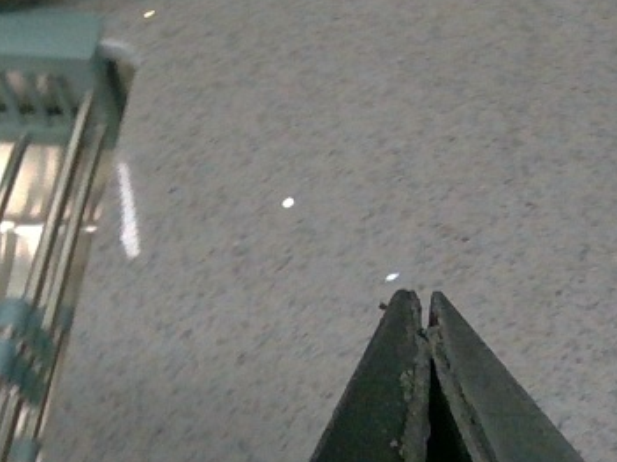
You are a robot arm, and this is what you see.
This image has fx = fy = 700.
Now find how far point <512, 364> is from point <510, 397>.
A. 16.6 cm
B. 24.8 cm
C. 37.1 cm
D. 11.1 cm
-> B
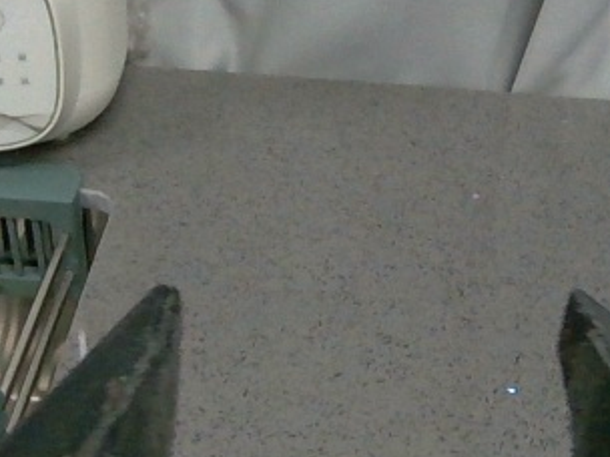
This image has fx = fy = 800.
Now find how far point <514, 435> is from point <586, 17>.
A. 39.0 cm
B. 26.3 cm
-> A
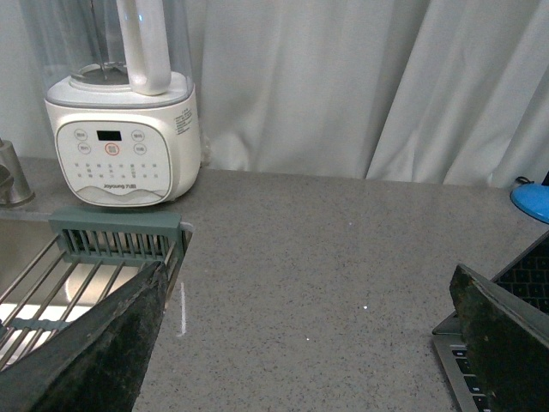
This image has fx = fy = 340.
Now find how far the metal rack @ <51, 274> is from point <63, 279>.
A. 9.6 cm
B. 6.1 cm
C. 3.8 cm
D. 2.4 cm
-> D
